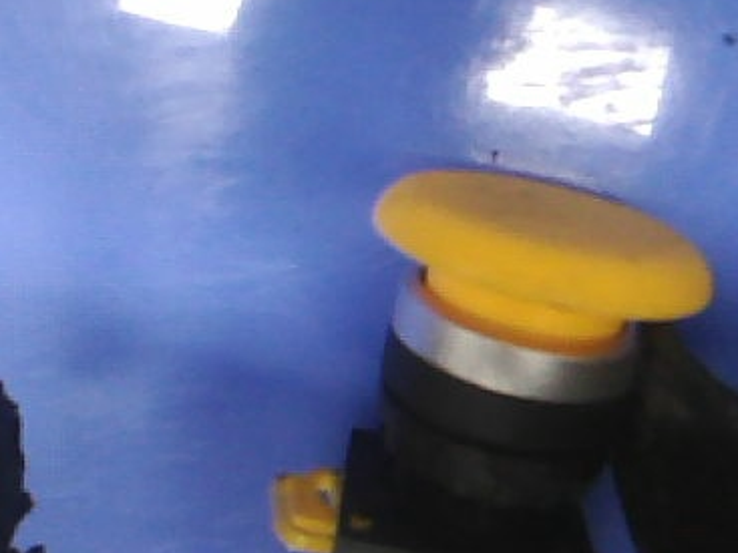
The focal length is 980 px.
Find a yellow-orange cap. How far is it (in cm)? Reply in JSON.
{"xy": [535, 262], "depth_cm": 10.5}
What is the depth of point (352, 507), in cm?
11.4
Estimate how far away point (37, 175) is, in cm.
13.5
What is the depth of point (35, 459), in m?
0.143
